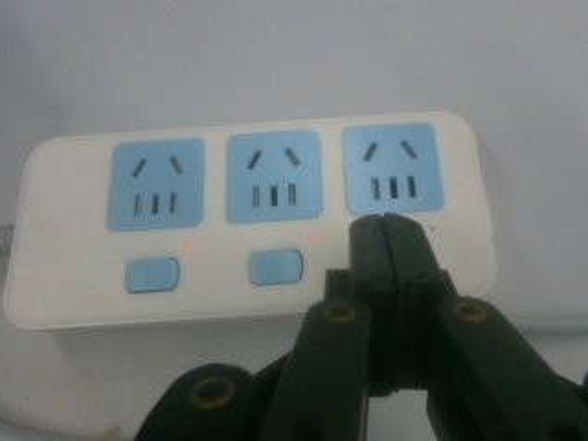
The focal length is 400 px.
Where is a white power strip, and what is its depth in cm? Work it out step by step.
Location: (182, 225)
Edges: (15, 237), (485, 203)
Apparent size = √((485 − 15)² + (237 − 203)²) = 471 px
Actual size ≈ 16.4 cm
Distance from the camera = focal length × actual size ÷ apparent size = 400 × 16.4 ÷ 471 = 13.9 cm
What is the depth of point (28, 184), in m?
0.143
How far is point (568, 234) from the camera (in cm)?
16.6
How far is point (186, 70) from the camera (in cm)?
18.8
